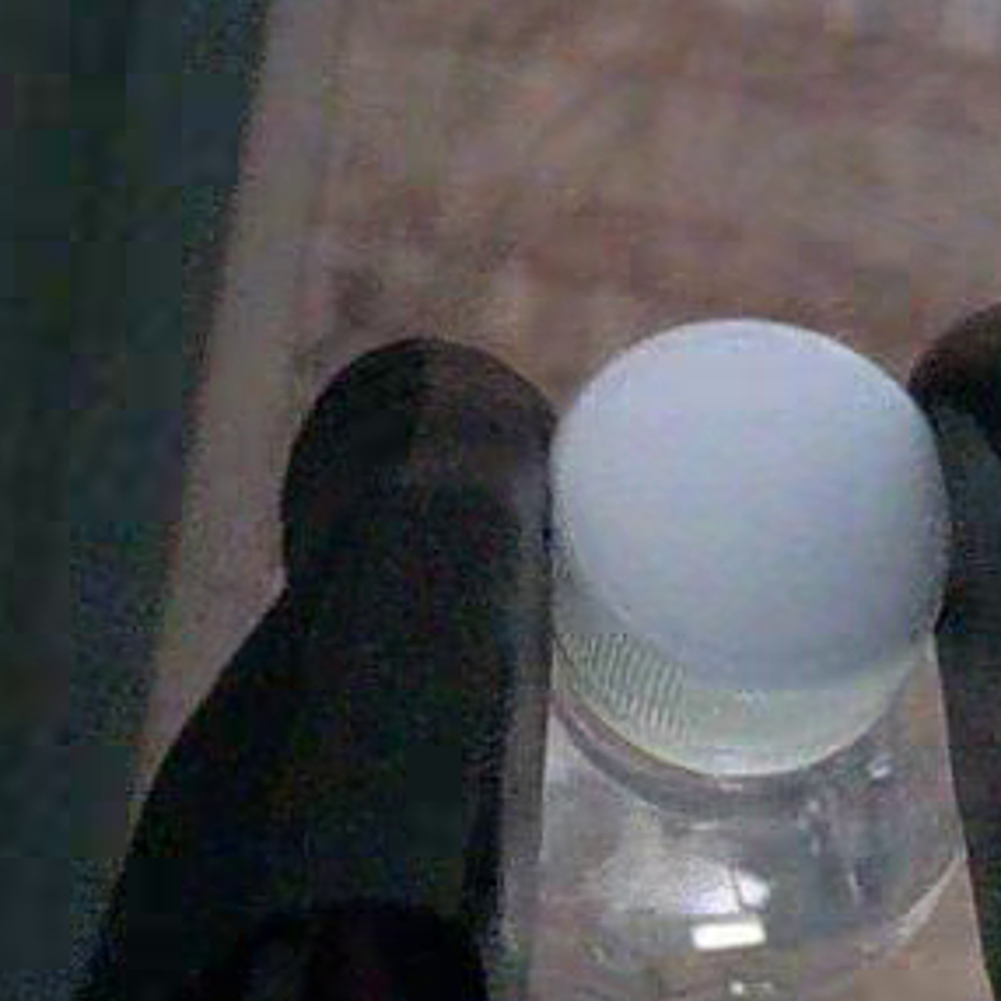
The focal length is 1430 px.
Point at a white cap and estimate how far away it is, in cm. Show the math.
Pixel: (750, 509)
Opposite edges: (750, 323), (750, 771)
Apparent size = 771 - 323 = 448 px
True size: about 3.0 cm
Distance = focal length * true size / apparent size = 1430 * 3.0 / 448 = 9.6 cm
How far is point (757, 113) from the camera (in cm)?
65.8
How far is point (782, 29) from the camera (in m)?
0.65
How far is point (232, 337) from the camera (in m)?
0.73
